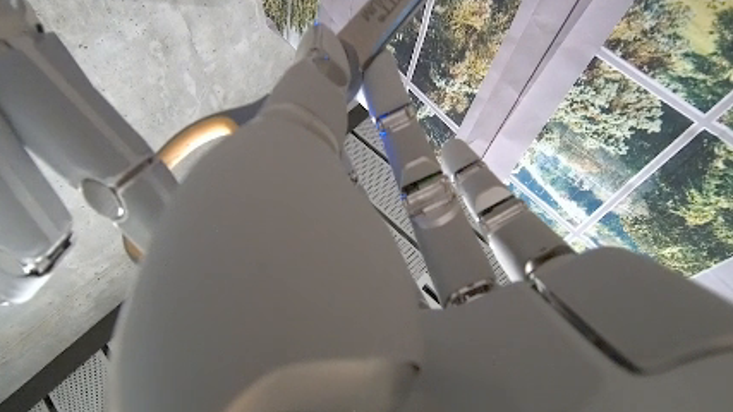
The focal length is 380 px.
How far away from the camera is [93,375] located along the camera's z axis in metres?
1.244

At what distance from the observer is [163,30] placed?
0.918 meters

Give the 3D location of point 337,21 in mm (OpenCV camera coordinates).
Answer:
(-56, -323, 734)

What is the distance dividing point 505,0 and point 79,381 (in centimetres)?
154.8

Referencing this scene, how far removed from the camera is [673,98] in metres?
0.380

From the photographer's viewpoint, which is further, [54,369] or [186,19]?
[54,369]

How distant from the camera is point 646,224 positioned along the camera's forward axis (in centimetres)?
46.2

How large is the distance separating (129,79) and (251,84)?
14.83 inches

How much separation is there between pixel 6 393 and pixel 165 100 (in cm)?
101.0

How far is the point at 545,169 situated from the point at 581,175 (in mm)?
46

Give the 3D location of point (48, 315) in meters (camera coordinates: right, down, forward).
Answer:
(-0.956, 0.302, 1.128)

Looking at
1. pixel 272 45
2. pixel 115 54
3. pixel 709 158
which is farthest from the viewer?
pixel 272 45

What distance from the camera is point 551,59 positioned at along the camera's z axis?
446mm

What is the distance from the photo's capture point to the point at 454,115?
0.596 m

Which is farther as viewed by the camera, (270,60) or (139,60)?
(270,60)

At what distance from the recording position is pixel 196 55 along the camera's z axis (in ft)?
3.358

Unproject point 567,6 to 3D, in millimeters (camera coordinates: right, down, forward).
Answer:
(211, -193, 410)

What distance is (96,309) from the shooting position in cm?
127.2

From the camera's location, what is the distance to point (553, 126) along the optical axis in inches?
18.98

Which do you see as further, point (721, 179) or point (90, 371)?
point (90, 371)

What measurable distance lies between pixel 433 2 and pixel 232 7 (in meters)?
0.702

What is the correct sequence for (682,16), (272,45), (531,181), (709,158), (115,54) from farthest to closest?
(272,45)
(115,54)
(531,181)
(709,158)
(682,16)

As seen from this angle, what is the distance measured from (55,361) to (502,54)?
1.566 m
